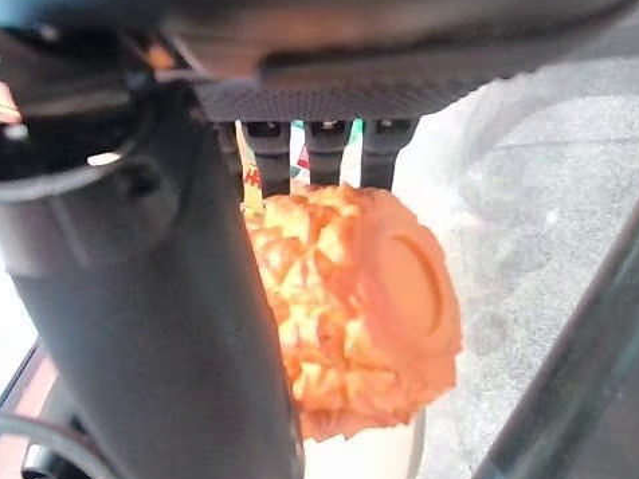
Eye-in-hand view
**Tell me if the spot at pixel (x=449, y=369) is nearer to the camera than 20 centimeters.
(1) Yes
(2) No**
(1) Yes

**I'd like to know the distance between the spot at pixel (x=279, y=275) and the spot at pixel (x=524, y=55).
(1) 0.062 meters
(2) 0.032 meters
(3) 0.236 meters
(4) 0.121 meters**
(1) 0.062 meters

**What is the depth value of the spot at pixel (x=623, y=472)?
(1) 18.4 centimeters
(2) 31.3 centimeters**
(1) 18.4 centimeters

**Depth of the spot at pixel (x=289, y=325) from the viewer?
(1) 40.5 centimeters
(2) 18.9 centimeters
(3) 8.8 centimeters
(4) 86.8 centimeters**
(3) 8.8 centimeters

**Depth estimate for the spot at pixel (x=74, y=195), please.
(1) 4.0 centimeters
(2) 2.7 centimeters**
(1) 4.0 centimeters

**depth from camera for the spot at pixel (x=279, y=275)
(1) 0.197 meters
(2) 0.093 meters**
(2) 0.093 meters

